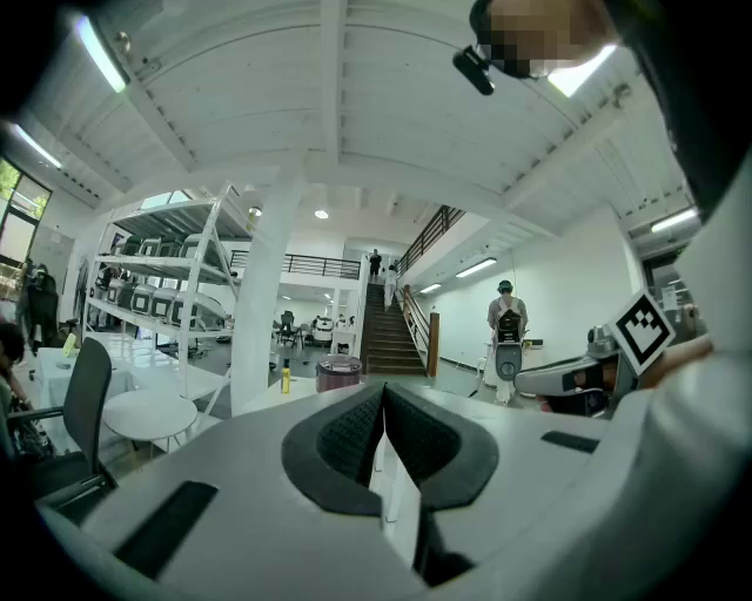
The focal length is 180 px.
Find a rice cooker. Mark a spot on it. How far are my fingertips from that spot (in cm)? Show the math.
Where the fingertips would meet: at (392, 378), depth ≈ 11.0 cm
Rice cooker: at (338, 375), depth ≈ 81.1 cm
Forward = object depth − fingertip depth = 81.1 − 11.0 = 70.1 cm
Right of the fingertips ≈ -21.2 cm
Down from the fingertips ≈ 32.8 cm
Distance = √(forward² + right² + down²) = √(70.1² + (-21.2)² + 32.8²) = 80.2 cm
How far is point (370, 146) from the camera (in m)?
1.423
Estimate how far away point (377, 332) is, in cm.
454.2
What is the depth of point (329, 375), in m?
0.811
